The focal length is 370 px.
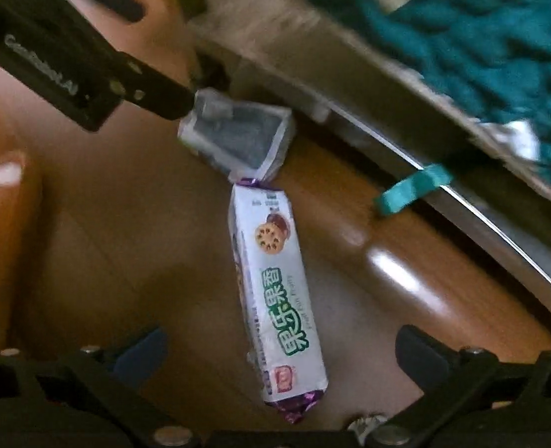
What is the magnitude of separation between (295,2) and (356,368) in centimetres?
27.9

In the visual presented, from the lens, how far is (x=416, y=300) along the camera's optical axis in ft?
1.028

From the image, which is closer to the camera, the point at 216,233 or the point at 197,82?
the point at 216,233

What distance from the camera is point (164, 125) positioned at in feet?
1.292

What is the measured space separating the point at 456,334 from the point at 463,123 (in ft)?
0.734

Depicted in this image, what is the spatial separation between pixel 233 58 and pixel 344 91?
106 millimetres

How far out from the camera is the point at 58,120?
1.361 feet

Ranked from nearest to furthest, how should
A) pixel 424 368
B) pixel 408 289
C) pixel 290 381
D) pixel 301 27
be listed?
pixel 424 368 < pixel 290 381 < pixel 301 27 < pixel 408 289

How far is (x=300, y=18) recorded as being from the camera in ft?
0.965

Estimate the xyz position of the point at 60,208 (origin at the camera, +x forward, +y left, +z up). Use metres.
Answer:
(0.369, 0.243, 0.020)

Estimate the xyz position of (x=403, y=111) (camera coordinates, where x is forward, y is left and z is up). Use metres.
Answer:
(0.254, -0.094, 0.084)

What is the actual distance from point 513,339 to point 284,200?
10.15 inches

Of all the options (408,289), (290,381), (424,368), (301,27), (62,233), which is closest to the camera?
(424,368)

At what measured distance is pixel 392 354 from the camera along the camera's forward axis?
0.299 m

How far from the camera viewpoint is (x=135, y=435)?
0.177 ft

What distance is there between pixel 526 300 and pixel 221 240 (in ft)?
1.016

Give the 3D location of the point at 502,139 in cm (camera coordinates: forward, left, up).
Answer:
(13.7, -9.9, 3.8)

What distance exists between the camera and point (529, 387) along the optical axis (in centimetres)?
6.2

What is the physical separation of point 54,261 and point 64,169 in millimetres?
112

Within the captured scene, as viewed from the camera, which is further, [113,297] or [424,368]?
[113,297]

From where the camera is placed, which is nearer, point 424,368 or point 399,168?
point 424,368

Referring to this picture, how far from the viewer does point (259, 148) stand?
319 mm

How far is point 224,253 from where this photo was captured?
1.114ft
